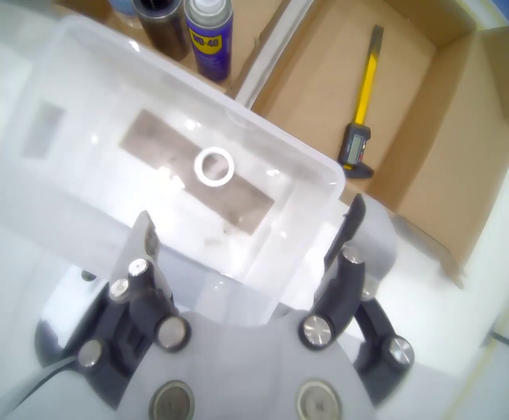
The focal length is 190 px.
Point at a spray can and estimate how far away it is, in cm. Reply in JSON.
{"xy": [209, 19], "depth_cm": 15.5}
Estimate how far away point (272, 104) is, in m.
0.264
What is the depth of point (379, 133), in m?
0.283
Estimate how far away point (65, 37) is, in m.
0.151
